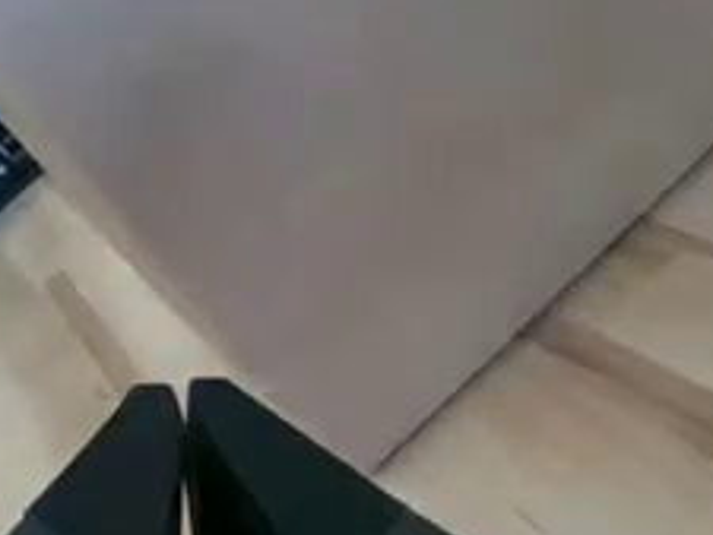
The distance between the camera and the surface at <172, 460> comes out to 3.3 inches.
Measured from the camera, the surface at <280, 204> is 11.9 inches away.
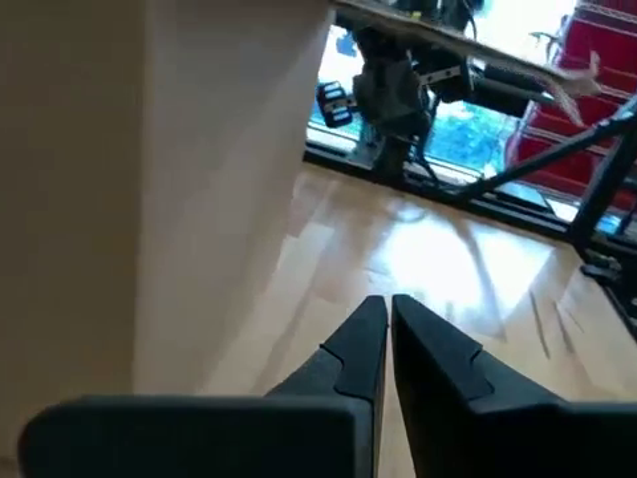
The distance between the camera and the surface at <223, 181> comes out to 9.0 inches.
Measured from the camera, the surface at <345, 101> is 20.5 inches away.
